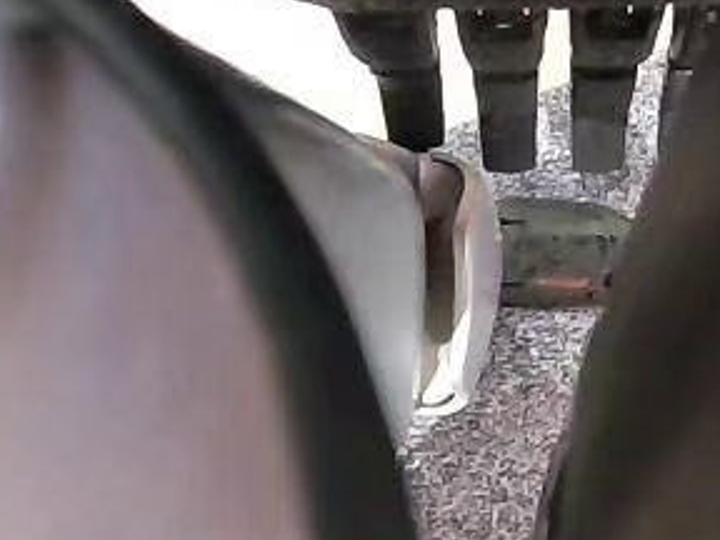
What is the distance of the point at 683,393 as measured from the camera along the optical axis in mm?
64

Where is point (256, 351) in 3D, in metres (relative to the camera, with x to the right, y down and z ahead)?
(-0.009, 0.008, 0.077)

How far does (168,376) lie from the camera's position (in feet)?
0.22

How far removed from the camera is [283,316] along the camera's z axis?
8.4 cm

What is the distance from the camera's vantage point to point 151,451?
65 millimetres

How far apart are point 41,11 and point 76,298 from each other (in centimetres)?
2.2

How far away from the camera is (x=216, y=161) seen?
0.09 metres

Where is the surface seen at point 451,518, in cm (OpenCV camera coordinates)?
(6.2, 16.2, 50.8)

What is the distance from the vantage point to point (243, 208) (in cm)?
8.9

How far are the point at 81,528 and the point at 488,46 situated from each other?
4.56 inches

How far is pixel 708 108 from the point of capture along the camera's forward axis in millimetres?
59

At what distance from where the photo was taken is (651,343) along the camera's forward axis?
6.8 cm

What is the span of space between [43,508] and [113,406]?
19 millimetres

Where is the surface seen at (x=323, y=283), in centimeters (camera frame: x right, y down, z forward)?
(-0.4, 0.2, 9.8)

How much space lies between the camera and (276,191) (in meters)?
0.10
